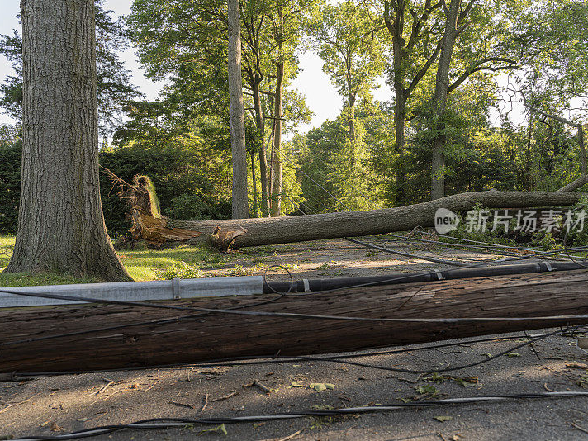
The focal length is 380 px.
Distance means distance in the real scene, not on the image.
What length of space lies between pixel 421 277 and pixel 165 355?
180 centimetres

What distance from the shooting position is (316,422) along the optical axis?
7.44 ft

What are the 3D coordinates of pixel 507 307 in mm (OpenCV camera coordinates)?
(1457, 595, 2618)

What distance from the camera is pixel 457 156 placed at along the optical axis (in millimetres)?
14730

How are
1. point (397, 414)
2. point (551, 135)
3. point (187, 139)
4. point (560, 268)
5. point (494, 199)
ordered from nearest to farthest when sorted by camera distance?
point (397, 414)
point (560, 268)
point (494, 199)
point (551, 135)
point (187, 139)

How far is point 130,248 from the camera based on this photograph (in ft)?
31.2

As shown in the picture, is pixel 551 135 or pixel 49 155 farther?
pixel 551 135

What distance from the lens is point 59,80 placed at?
15.0ft

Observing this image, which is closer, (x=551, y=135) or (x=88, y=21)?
(x=88, y=21)

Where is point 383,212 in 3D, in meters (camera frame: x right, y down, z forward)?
(2.45, -0.21, 10.42)

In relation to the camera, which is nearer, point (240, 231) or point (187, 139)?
point (240, 231)

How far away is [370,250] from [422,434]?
9.05 m

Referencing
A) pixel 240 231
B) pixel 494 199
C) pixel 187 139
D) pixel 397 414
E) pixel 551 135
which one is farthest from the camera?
pixel 187 139

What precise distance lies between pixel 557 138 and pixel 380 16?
10498 millimetres

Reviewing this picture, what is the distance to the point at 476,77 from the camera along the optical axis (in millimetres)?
18076

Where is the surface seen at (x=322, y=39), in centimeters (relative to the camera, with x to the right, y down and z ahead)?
(181, -1158, 2429)

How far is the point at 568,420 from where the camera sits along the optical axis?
2.25 m

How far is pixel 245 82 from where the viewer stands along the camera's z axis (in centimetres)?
1862

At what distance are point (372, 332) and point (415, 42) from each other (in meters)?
18.7

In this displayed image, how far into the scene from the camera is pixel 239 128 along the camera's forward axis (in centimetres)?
1213

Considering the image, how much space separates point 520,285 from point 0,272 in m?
5.60

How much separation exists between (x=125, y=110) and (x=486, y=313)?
86.4ft

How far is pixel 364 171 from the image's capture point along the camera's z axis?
27.7 meters
